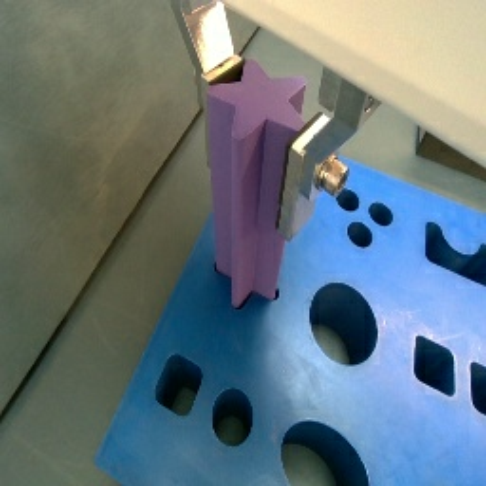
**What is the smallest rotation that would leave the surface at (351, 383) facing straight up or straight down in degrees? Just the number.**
2

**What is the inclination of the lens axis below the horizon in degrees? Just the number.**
53

